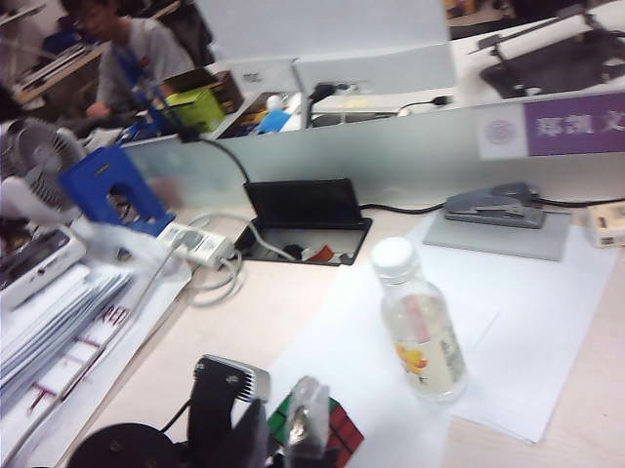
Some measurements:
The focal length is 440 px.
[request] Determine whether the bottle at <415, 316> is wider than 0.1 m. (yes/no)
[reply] No.
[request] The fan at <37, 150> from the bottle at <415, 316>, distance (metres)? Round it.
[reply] Around 0.95 m.
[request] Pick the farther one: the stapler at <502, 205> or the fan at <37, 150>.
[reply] The fan.
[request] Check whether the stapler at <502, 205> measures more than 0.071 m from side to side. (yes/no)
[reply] No.
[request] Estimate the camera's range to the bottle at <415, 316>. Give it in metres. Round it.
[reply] Around 0.40 m.
